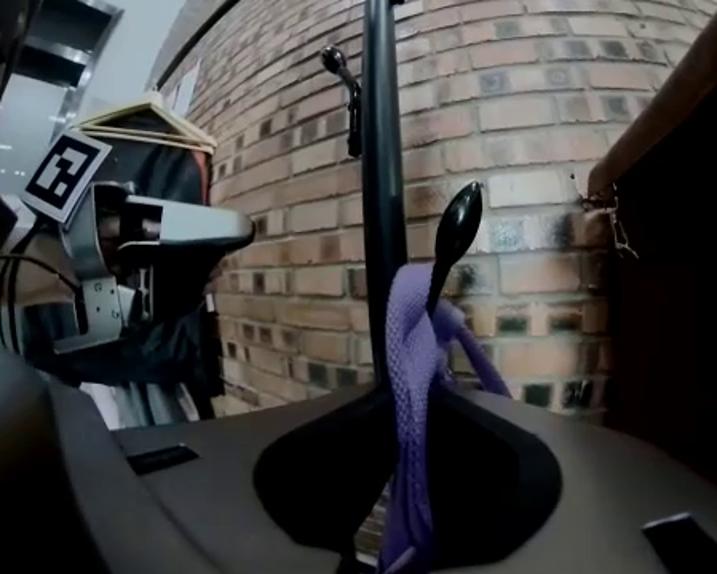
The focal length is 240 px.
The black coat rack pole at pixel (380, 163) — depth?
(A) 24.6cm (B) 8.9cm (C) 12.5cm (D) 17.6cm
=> C
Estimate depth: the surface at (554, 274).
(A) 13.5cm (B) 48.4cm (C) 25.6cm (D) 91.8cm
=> C
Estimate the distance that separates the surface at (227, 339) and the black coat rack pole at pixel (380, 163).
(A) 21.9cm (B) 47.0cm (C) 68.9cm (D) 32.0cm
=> C
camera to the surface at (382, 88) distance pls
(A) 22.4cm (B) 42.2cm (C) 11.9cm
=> C
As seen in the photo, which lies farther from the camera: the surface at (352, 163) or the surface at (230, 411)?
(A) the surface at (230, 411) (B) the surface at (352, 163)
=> A
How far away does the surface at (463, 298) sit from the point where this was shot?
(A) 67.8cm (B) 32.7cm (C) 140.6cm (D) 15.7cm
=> B
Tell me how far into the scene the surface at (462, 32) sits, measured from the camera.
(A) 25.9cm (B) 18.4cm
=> A
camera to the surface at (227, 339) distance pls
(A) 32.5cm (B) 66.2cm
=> B
